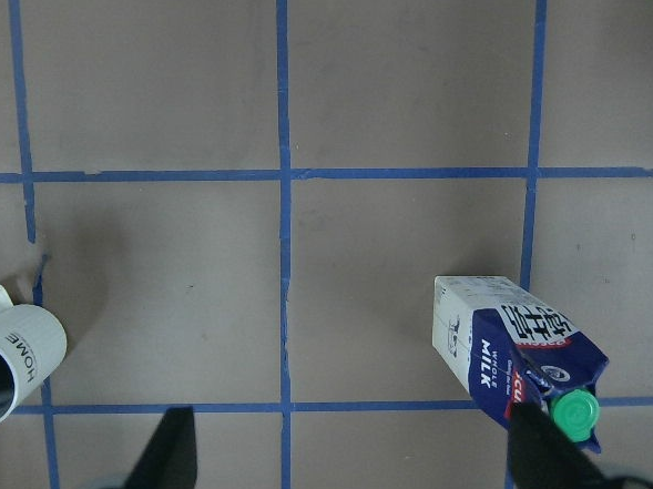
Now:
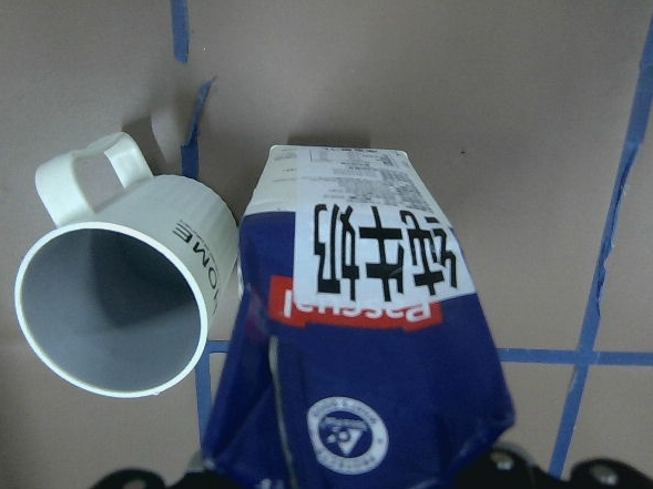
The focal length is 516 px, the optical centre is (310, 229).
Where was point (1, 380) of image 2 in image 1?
out of view
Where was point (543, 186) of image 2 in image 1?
[240, 304]
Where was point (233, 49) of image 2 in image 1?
[60, 236]
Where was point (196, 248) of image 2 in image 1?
[19, 346]
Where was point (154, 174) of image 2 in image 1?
[14, 304]
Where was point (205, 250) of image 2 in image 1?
[26, 347]
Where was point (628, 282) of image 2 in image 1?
[301, 358]
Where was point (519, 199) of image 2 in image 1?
[228, 311]
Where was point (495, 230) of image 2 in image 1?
[217, 330]
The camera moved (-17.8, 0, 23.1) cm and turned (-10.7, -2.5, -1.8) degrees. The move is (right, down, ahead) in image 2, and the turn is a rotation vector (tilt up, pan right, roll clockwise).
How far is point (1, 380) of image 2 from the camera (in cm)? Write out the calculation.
In image 1: out of view, so can't triangulate
Depth ≈ 34.8 cm
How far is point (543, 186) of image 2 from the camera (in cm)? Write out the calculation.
In image 1: (240, 304)
Lens distortion: small
Corrected for the turn = (240, 304) rotated by (10.7, 2.5, 1.8) degrees = (263, 205)
Parallax in x = 263 - 543 = -280 px
Pixels from centre = 263 - 310 = -47 px
Depth = (focal length * move right - pixels from centre * move ahead) / parallax = (516 * (-17.8) - (-47) * 23.1) / (-280) = (-9184.8 - (-1085.7)) / (-280) = -8099.1 / (-280) = 28.9 cm
